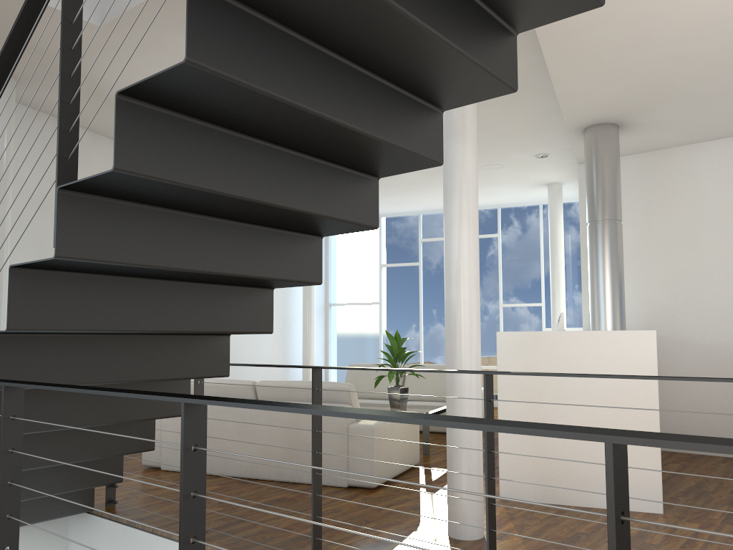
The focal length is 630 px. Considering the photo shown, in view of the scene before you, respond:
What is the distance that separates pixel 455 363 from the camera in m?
2.61

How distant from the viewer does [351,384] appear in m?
3.58

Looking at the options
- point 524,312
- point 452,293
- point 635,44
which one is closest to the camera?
point 452,293

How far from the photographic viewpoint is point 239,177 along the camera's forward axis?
160 cm

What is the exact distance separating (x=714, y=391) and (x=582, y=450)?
1.90 metres

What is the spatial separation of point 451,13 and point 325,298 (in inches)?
280

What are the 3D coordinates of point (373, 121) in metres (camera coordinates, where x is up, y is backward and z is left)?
(0.44, -1.65, -0.02)

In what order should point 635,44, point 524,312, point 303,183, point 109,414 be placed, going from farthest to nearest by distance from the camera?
point 524,312 → point 635,44 → point 109,414 → point 303,183

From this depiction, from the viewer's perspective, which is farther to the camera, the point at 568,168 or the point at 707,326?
the point at 568,168

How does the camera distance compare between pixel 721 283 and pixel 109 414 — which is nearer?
pixel 109 414

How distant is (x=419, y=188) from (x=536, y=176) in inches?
47.9

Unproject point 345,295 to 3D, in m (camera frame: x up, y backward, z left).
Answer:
(-0.05, -8.48, 0.28)

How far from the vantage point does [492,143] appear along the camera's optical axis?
5200mm

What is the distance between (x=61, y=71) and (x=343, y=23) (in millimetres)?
690

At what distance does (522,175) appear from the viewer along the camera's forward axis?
6226mm

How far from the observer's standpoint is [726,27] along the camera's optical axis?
2857mm

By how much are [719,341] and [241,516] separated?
343 cm

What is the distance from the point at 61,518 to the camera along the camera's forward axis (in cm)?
314

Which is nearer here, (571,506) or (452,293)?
(452,293)

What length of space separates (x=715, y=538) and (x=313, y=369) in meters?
1.77

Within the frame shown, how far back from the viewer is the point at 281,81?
1390 millimetres

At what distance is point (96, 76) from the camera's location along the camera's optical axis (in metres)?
3.85

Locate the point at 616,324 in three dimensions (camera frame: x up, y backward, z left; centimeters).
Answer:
(-21, -401, -158)
